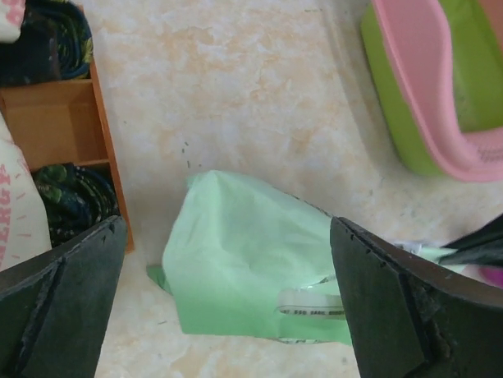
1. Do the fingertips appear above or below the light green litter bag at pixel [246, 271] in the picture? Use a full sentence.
In the picture, the fingertips are above the light green litter bag at pixel [246, 271].
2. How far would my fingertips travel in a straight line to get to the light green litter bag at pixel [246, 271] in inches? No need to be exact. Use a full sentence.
The gap between the jaw tips and the light green litter bag is about 4 inches.
